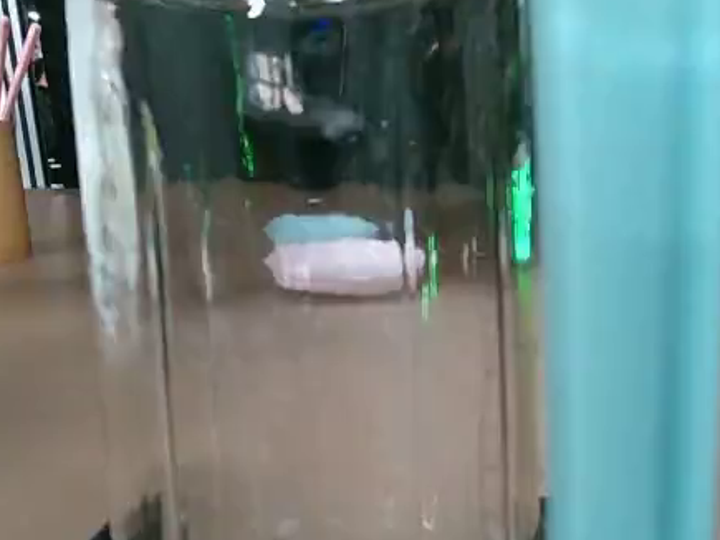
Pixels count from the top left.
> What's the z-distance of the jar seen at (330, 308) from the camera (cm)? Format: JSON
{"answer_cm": 10.3}
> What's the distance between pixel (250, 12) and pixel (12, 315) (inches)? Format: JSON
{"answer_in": 17.8}
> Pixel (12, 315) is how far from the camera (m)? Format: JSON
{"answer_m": 0.459}
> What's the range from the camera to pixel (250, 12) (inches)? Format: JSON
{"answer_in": 3.0}
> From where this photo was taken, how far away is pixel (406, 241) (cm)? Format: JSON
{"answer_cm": 10.2}
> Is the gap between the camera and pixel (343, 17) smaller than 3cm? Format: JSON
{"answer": false}
